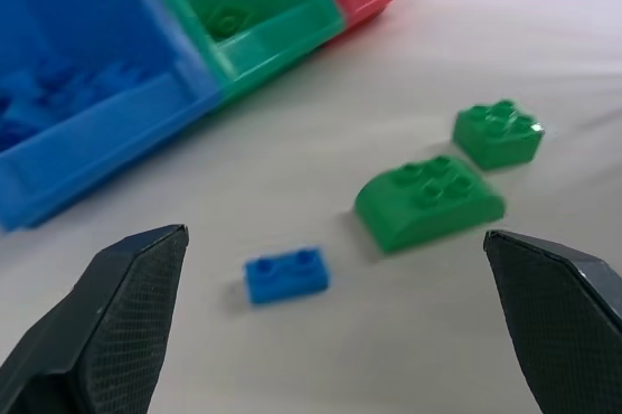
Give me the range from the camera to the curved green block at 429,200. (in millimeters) Roughly 182 millimeters.
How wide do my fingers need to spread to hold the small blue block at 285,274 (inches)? 0.7 inches or so.
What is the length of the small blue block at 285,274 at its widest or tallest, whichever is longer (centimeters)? close to 3.2 centimeters
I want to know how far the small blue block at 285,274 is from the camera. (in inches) The camera is 6.7 inches from the small blue block at 285,274.
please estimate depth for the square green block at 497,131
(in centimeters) Estimated at 22.1 centimeters.
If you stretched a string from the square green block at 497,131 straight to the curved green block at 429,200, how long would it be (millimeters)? I get 70 millimeters.
